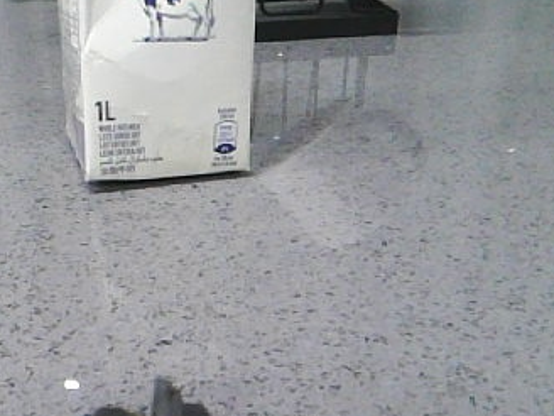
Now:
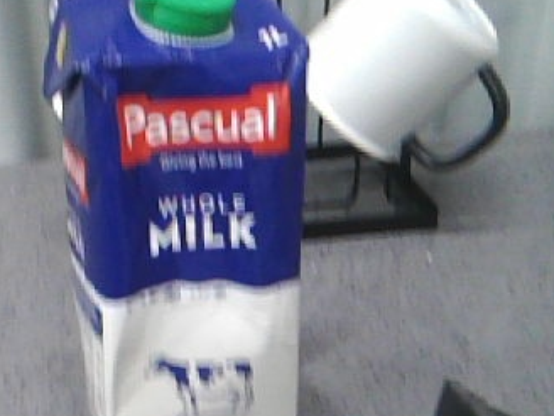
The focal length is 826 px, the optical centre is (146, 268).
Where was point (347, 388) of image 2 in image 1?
[304, 111]
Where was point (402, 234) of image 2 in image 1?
[364, 36]
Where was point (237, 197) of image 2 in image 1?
out of view
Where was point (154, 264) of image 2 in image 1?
out of view
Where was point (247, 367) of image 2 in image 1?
out of view
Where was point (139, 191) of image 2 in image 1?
out of view
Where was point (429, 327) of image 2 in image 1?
[383, 81]
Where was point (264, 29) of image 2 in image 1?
out of view
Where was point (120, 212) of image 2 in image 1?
out of view
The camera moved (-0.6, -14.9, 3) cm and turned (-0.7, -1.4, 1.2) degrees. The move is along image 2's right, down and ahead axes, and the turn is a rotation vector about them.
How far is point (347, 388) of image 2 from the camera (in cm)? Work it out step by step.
Match in image 1: (304, 111)
Lens distortion: small
Without the rotation = (304, 111) rotated by (0.7, 1.4, -1.2) degrees = (322, 96)
Disparity in y = 96 - 388 = -292 px
Pixels from centre = 96 - 268 = -172 px
Depth = (focal length · move down - pixels from centre · move ahead) / disparity = (826 · (-14.9) - (-172) · 3) / (-292) = (-12307.4 - (-516)) / (-292) = -11791.4 / (-292) = 40.4 cm
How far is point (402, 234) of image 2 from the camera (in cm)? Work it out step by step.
Match in image 1: (364, 36)
Lens distortion: small
Without the rotation = (364, 36) rotated by (0.7, 1.4, -1.2) degrees = (381, 19)
Disparity in y = 19 - 234 = -215 px
Pixels from centre = 19 - 268 = -249 px
Depth = (focal length · move down - pixels from centre · move ahead) / disparity = (826 · (-14.9) - (-249) · 3) / (-215) = (-12307.4 - (-747)) / (-215) = -11560.4 / (-215) = 53.8 cm
